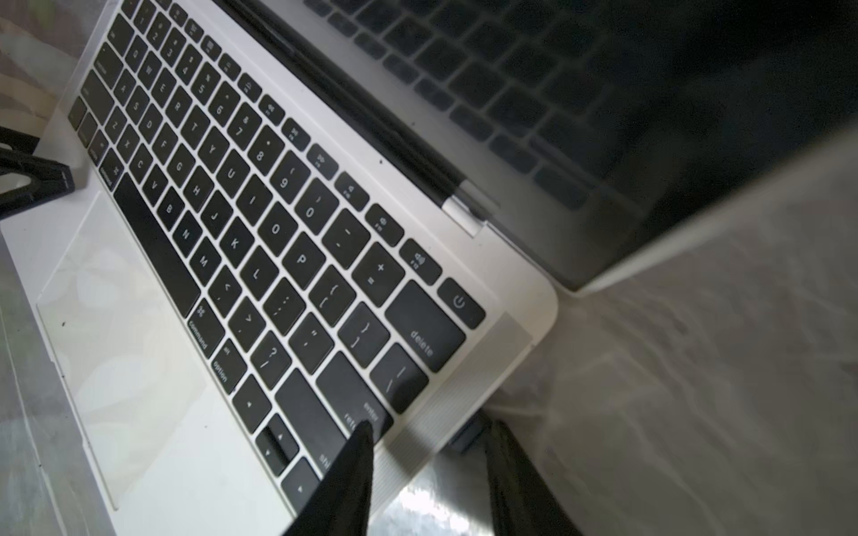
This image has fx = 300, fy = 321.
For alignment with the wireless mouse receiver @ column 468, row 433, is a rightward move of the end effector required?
yes
